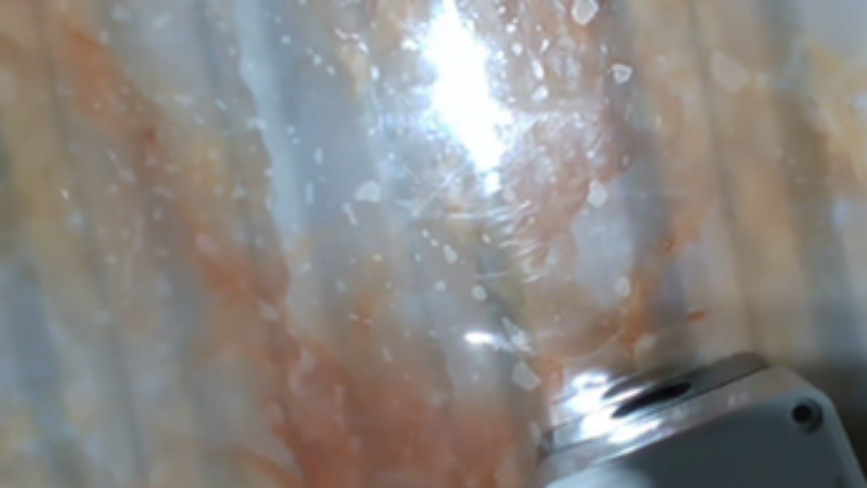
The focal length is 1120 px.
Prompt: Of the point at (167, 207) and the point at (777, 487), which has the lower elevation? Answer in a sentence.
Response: It's the point at (167, 207).

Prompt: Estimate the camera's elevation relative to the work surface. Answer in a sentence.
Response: It's 32.3 cm up.

